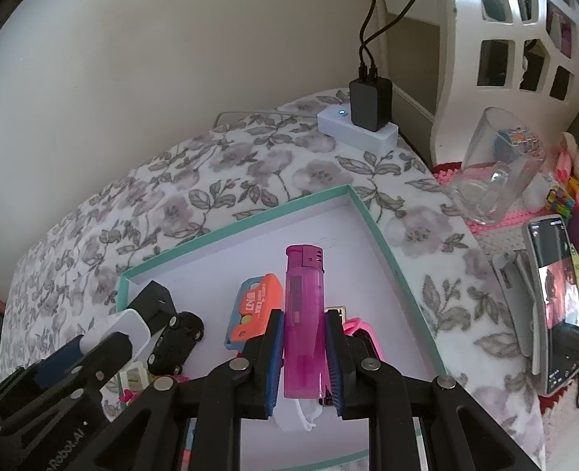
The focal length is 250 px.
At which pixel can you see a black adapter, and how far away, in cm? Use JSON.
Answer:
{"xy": [370, 103], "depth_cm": 25.9}

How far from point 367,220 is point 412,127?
0.275 m

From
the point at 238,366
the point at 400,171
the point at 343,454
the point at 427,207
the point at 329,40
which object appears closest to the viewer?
the point at 238,366

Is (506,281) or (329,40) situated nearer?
(506,281)

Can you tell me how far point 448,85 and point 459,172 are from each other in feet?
0.362

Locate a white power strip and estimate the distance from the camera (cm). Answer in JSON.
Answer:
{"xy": [358, 129], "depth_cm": 30.1}

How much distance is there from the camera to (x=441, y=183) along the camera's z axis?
0.264 m

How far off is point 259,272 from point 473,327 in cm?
21.3

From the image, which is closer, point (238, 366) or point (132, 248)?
point (238, 366)

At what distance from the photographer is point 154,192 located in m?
0.385

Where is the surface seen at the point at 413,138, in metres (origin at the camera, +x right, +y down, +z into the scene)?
(0.219, -0.177, 0.386)

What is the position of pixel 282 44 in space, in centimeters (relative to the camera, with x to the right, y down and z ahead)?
(-1.9, -36.7, 37.7)

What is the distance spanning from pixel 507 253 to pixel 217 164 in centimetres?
40.7

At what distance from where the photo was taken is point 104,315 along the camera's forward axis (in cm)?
27.2

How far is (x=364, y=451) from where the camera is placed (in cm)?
13.1

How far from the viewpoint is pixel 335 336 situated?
3.58 inches

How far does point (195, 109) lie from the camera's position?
1.457 feet

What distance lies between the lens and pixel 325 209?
0.264m

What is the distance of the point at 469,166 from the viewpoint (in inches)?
8.82
